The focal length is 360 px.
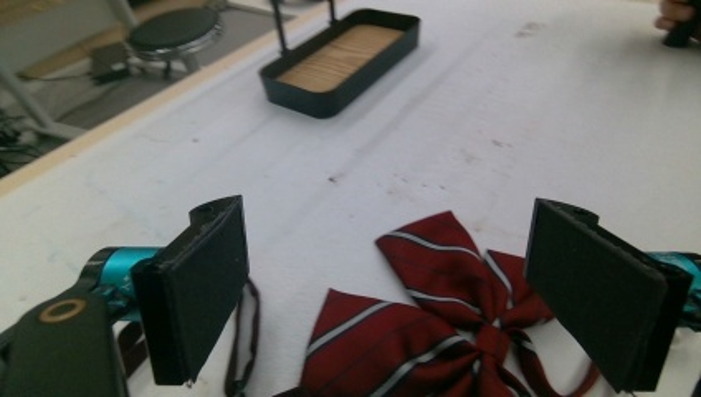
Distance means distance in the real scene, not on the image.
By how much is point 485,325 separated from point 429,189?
0.386 ft

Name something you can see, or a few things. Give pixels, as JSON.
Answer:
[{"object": "dark red striped bow tie", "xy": [438, 331]}]

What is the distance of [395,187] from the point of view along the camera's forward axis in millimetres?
285

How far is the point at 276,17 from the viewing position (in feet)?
1.219

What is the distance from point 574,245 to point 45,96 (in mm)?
2440

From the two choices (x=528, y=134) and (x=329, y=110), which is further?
(x=329, y=110)

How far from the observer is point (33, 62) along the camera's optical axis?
1.440 meters

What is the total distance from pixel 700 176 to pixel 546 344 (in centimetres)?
19.4

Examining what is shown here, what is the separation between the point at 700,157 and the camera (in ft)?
0.907

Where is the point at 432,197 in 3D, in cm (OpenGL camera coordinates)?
(6.2, 0.0, -27.4)

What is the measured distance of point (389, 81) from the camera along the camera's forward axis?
1.297 ft

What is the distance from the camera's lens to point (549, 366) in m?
0.184

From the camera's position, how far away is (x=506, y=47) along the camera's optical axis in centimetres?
42.6

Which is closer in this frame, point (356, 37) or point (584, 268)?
point (584, 268)

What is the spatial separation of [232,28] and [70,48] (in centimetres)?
90.1

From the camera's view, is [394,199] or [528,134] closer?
[394,199]

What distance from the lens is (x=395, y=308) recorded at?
20.9cm

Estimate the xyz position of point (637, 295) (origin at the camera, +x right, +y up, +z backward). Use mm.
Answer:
(52, -18, -64)
